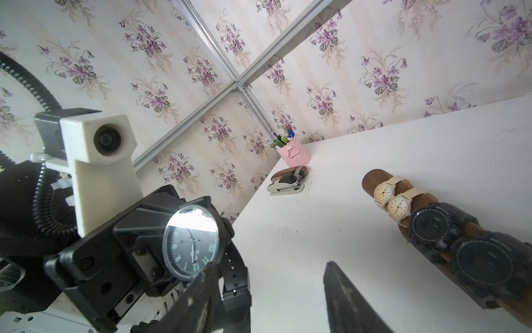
Advance the TCP 4 inches along its approach direction: would it remain short of the cream watch at x=385, y=191? Reply YES or NO.
YES
Right or left: which way to slide the gripper toward the cream watch at x=385, y=191?
right
Do we move right or left to line up with the black watch at x=436, y=221?
right
How much approach distance remains between the fingertips and the black watch at x=436, y=221? In inches, please.
4.5 inches
